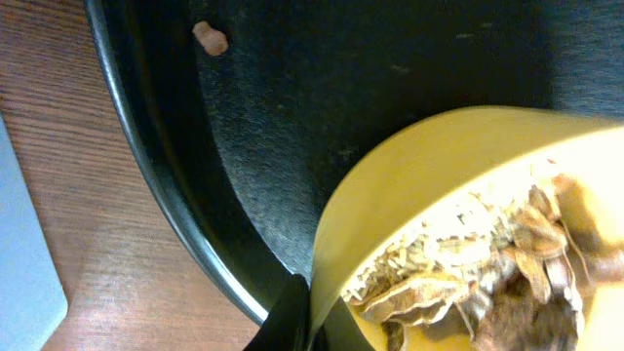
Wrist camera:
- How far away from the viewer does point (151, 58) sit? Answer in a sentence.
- In this image, the depth of point (151, 58) is roughly 0.078 m.
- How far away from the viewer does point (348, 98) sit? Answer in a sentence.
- In this image, the depth of point (348, 98) is roughly 0.099 m.
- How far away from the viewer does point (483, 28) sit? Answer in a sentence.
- In this image, the depth of point (483, 28) is roughly 0.091 m.
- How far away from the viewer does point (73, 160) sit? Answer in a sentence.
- In this image, the depth of point (73, 160) is roughly 0.104 m.
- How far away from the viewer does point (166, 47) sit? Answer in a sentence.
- In this image, the depth of point (166, 47) is roughly 0.081 m.
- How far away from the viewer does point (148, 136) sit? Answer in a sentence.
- In this image, the depth of point (148, 136) is roughly 0.084 m.
